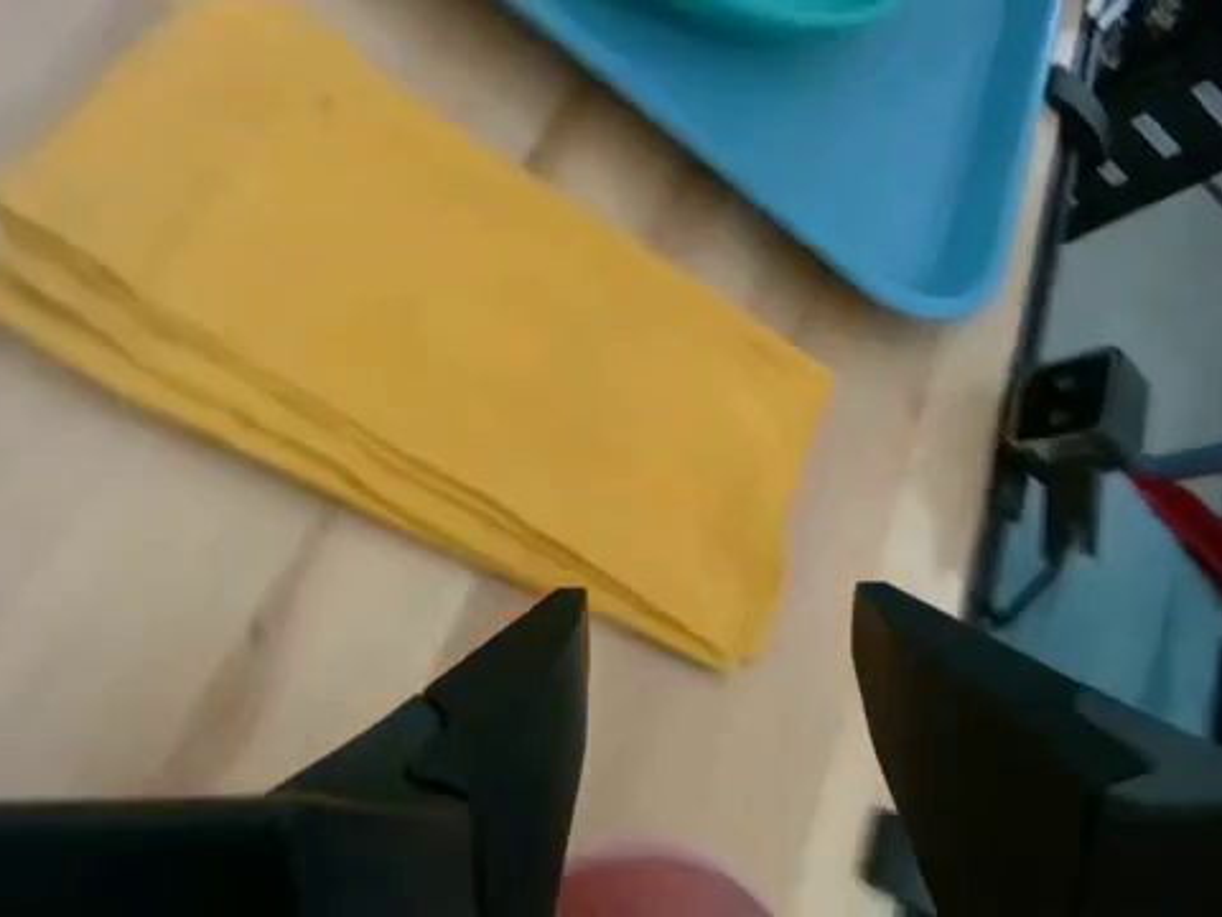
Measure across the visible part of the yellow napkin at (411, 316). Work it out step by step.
Real size ≈ 22.6 cm
Edges: (66, 119), (785, 530)
Apparent size = √((785 - 66)² + (530 - 119)²) = 828 px
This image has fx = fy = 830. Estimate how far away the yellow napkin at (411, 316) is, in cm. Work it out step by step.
Distance = focal length · real size / apparent size = 830 · 22.6 / 828 = 22.7 cm
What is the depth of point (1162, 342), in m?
2.167
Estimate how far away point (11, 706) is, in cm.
17.5
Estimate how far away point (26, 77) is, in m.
0.203
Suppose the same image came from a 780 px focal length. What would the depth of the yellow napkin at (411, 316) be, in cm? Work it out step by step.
Distance = focal length · real size / apparent size = 780 · 22.6 / 828 = 21.3 cm
